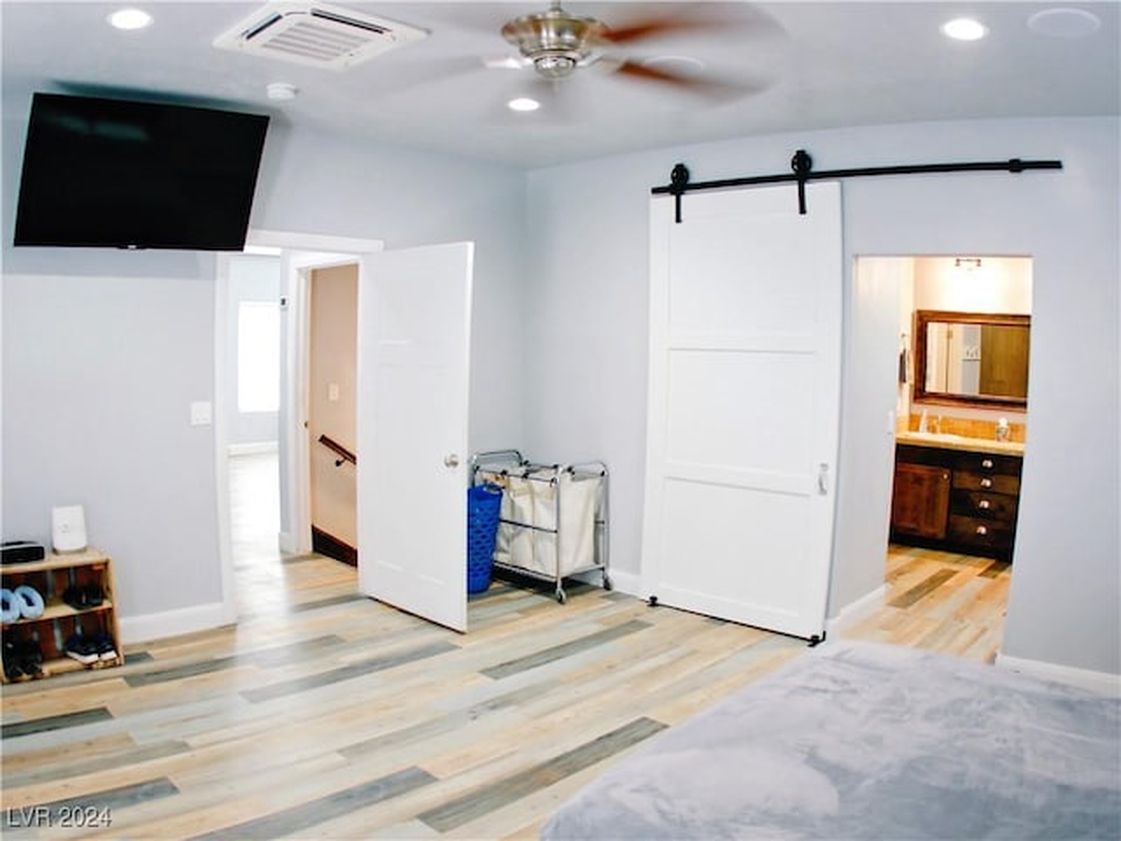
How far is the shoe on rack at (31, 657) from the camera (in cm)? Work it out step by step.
Opposite edges: (28, 640), (33, 679)
Physical size ≈ 17.1 cm
Apparent size = √((33 - 28)² + (679 - 640)²) = 39 px
Focal length ≈ 920 px
Distance = focal length × physical size / apparent size = 920 × 17.1 / 39 = 403.4 cm
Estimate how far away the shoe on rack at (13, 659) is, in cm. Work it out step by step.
Opposite edges: (6, 641), (17, 682)
Physical size ≈ 18.2 cm
Apparent size = √((17 - 6)² + (682 - 641)²) = 42 px
Distance = focal length × physical size / apparent size = 920 × 18.2 / 42 = 398.7 cm
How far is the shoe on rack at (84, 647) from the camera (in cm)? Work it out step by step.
Opposite edges: (64, 649), (99, 649)
Physical size ≈ 15.6 cm
Apparent size = 99 - 64 = 35 px
Distance = focal length × physical size / apparent size = 920 × 15.6 / 35 = 410.1 cm
